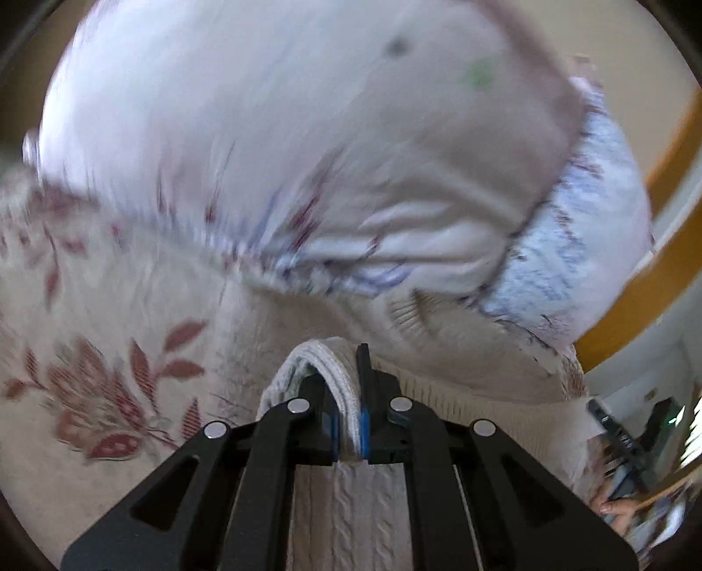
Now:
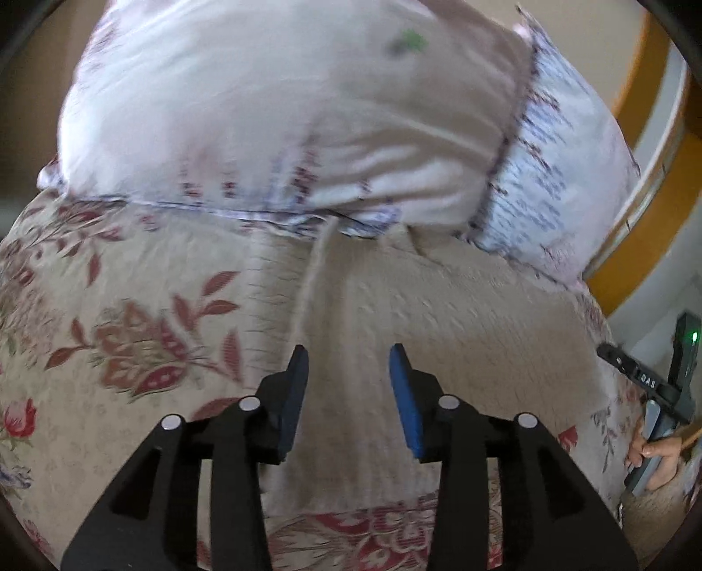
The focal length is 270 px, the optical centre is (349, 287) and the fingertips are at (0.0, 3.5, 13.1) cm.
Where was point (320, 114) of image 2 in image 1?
[338, 147]
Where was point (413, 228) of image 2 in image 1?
[420, 291]
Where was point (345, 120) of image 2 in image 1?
[369, 159]
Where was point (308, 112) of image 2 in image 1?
[323, 141]
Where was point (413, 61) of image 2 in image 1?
[470, 100]
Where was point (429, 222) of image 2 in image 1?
[440, 289]
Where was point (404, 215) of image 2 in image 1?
[413, 278]
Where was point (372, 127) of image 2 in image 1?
[401, 174]
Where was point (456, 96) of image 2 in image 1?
[505, 152]
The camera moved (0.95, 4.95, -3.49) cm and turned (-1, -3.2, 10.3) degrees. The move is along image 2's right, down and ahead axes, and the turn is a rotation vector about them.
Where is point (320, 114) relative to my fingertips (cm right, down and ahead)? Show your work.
Same point in image 1: (338, 147)
Lens distortion: too large to triangulate
Depth ≈ 17.0 cm
Right of the camera ≈ -2.2 cm
Down from the camera ≈ -12.8 cm
From the fingertips = (right, down, depth) - fingertips = (-2.2, -12.8, 17.0) - (0.0, 3.5, 13.1) = (-2.2, -16.3, 3.9) cm
If I closed now, would that point be between the fingertips? no
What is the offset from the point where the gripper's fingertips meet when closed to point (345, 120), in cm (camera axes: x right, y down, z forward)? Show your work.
Same point in image 1: (369, 159)
Lens distortion: too large to triangulate
Depth ≈ 17.7 cm
Right of the camera ≈ -0.3 cm
Down from the camera ≈ -12.7 cm
From the fingertips = (right, down, depth) - fingertips = (-0.3, -12.7, 17.7) - (0.0, 3.5, 13.1) = (-0.3, -16.2, 4.6) cm
If I closed now, would that point be between the fingertips? no
